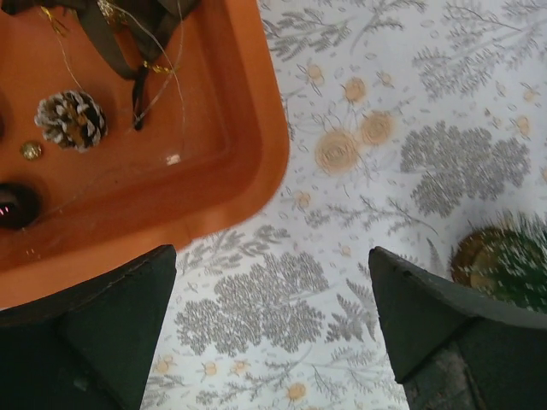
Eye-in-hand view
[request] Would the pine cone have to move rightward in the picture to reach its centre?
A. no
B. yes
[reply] B. yes
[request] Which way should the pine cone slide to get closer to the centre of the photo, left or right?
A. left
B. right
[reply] B. right
